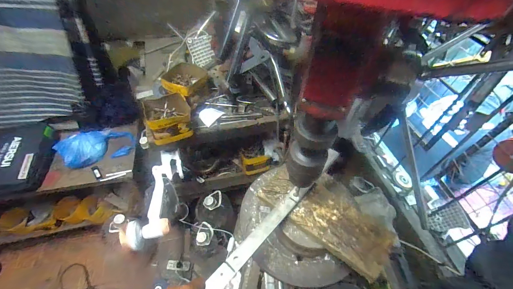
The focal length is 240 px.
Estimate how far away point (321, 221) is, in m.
0.43
